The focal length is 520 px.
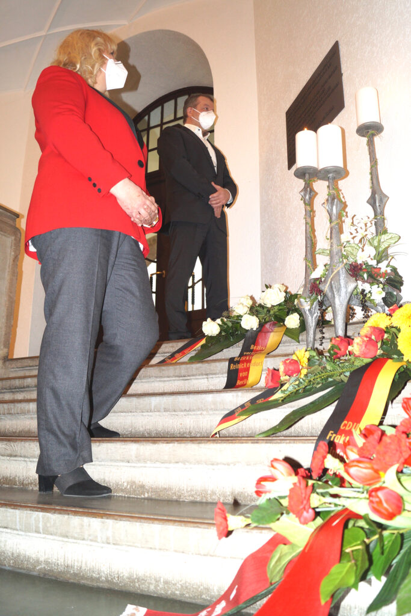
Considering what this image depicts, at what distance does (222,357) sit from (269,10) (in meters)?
2.96

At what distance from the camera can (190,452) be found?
1276 mm

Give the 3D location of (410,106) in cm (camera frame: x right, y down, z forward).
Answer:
(79, -78, 199)

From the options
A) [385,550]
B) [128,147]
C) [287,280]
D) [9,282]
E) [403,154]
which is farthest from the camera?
[287,280]

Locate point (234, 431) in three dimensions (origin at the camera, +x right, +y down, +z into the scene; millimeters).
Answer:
(83, 345, 1446)

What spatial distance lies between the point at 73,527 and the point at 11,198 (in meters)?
4.42

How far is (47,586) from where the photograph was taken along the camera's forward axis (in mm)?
1029

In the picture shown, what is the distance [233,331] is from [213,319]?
73 cm

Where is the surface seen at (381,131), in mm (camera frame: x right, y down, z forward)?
(697, -698, 2041)

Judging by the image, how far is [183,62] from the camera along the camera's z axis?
4969mm

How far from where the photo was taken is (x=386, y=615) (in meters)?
0.75

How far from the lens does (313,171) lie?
1995mm

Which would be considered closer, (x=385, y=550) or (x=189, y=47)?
(x=385, y=550)

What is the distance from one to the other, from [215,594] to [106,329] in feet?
2.56

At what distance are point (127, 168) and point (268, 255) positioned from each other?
213 cm

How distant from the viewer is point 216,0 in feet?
14.8

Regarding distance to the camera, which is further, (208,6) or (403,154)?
(208,6)

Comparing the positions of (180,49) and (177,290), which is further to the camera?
(180,49)

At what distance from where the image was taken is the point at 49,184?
140 cm

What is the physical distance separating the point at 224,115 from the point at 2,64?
8.25ft

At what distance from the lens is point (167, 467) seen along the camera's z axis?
4.28 ft

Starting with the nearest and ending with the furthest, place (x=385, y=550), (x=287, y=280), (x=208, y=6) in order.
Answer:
(x=385, y=550)
(x=287, y=280)
(x=208, y=6)

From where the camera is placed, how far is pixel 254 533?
91 cm
